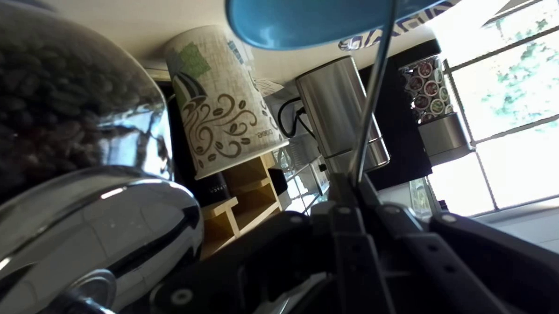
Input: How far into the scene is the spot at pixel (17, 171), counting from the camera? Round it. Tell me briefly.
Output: Looks like 0.1 meters.
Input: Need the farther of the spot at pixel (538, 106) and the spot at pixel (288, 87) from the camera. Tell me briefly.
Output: The farther one is the spot at pixel (538, 106).
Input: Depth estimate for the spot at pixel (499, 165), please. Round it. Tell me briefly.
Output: It's roughly 3.7 meters from the lens.
